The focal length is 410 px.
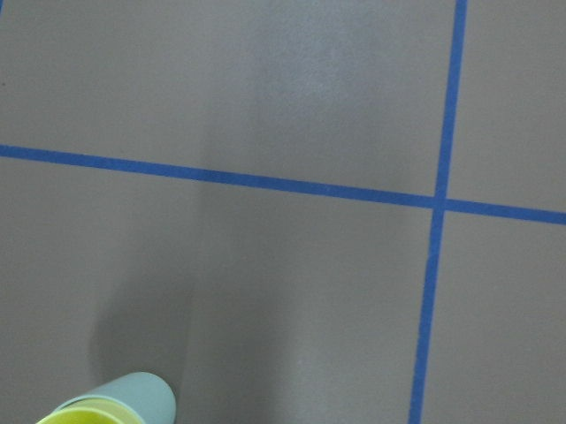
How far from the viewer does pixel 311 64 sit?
14.25 inches

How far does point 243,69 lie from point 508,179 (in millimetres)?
252

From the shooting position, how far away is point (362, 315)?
35.0 cm

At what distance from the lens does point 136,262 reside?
349 millimetres

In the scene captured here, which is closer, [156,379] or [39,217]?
[156,379]

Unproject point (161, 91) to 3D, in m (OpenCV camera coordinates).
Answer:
(-0.107, -0.105, 0.359)

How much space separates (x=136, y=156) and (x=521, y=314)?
36.0 centimetres

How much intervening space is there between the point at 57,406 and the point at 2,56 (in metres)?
0.31

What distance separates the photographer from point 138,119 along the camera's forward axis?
357 mm

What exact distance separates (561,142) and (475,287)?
15.1cm

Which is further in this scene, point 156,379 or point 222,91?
point 222,91

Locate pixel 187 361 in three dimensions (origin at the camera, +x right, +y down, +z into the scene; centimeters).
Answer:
(-8.1, 12.8, 34.5)

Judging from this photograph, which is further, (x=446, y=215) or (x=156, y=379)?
(x=446, y=215)

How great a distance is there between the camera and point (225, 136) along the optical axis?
14.05 inches

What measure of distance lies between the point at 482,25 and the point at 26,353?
49.1 centimetres

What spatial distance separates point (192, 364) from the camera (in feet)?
1.13

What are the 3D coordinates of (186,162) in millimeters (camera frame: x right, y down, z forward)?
(-84, -42, 355)

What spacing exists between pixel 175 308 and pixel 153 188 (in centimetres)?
10.5

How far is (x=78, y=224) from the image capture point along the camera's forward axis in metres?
0.35

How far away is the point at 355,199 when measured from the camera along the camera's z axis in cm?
35.4

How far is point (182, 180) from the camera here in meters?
0.35
